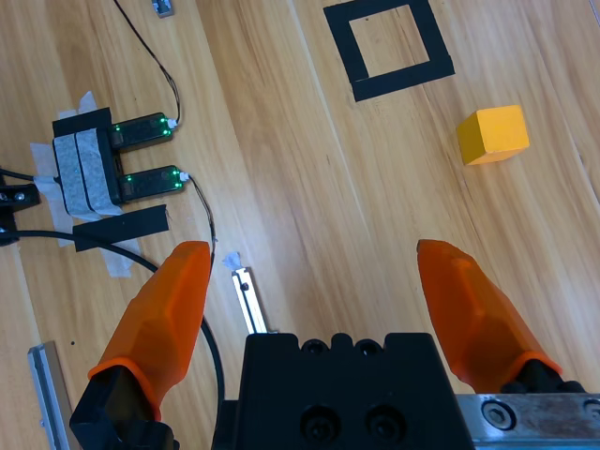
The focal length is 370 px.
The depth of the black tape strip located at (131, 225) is thirty-four centimetres.
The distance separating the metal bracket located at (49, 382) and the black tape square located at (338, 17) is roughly forty-three centimetres.
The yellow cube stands four centimetres high.
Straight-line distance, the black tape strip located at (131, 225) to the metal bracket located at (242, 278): eleven centimetres.
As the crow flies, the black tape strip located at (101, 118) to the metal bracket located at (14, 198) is eleven centimetres.
